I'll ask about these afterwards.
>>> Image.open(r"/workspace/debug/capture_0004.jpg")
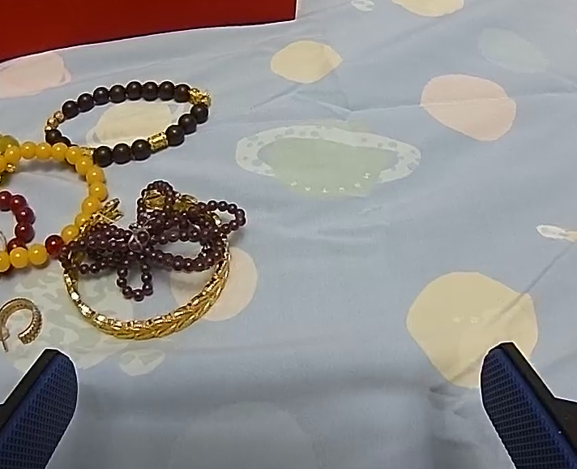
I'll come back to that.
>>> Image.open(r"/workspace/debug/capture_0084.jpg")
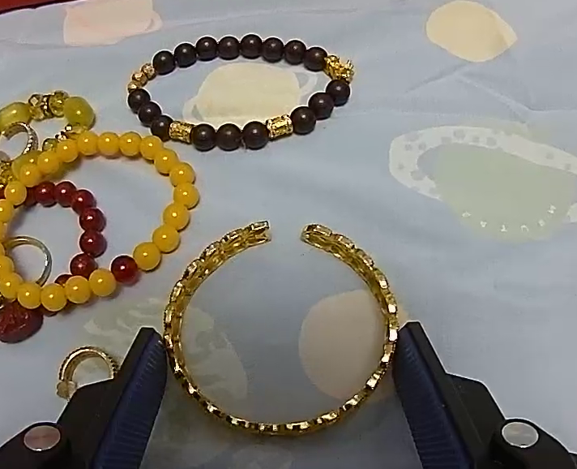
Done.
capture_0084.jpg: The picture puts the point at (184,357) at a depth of 12.7 cm.
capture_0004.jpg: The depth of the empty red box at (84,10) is 22.5 cm.
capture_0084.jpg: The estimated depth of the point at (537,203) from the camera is 13.8 cm.
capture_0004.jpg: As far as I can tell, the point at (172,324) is 15.5 cm from the camera.
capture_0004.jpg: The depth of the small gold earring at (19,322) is 15.6 cm.
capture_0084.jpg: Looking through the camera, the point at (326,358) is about 12.5 cm away.
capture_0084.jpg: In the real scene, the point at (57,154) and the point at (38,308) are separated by 5.0 cm, point to point.
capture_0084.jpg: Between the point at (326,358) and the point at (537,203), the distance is 7.8 cm.
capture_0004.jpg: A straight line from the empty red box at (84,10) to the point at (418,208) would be 19.0 cm long.
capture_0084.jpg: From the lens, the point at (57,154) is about 14.9 cm away.
